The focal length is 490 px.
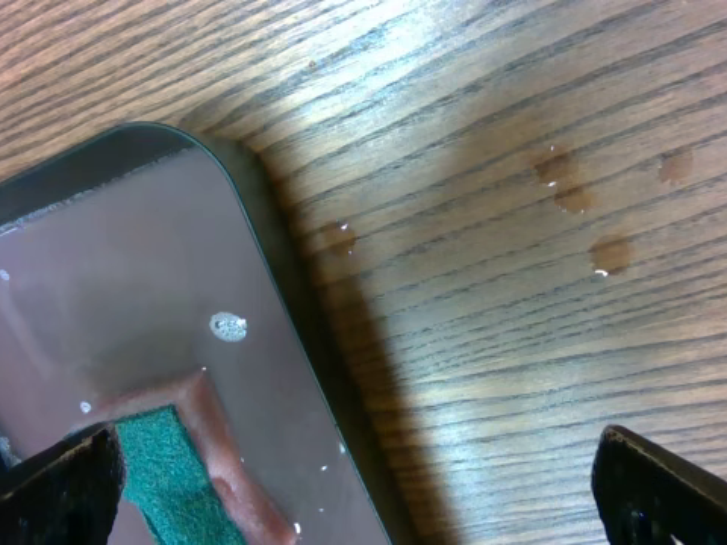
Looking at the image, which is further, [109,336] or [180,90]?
[109,336]

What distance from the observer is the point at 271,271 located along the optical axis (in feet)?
0.47

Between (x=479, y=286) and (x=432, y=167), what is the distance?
0.04 m

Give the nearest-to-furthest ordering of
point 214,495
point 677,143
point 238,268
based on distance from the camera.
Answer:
point 677,143
point 238,268
point 214,495

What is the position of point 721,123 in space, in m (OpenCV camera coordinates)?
(0.103, -0.043, 0.141)

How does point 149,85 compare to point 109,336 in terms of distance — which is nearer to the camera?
point 149,85

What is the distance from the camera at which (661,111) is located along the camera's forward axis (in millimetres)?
142

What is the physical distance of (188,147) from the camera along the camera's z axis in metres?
0.16

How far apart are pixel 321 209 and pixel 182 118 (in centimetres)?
5.6

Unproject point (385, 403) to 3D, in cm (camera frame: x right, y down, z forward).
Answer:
(0.8, 5.0, 19.0)

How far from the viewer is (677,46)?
0.447ft

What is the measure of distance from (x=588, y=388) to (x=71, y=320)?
200 mm

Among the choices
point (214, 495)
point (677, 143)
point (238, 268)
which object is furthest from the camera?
point (214, 495)

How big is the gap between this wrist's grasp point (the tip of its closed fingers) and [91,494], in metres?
0.05

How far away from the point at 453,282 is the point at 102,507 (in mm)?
119

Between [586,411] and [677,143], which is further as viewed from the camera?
[586,411]

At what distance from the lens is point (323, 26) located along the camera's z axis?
0.15 meters

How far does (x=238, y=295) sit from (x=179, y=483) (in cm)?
8.5

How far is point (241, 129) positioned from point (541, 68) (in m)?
0.10

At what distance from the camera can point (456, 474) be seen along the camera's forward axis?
19.6 centimetres

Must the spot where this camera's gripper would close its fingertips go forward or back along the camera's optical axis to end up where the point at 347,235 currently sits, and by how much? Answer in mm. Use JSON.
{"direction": "forward", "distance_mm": 74}

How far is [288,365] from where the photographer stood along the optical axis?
0.618ft

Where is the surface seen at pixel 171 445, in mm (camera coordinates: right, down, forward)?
(-76, 69, 194)

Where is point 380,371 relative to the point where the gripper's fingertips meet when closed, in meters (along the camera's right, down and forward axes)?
(0.008, 0.003, 0.090)

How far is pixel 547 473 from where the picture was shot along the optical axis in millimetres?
189

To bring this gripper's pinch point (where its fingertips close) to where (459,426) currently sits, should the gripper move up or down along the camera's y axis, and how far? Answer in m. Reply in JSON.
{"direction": "down", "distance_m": 0.024}

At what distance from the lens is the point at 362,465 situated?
180 mm
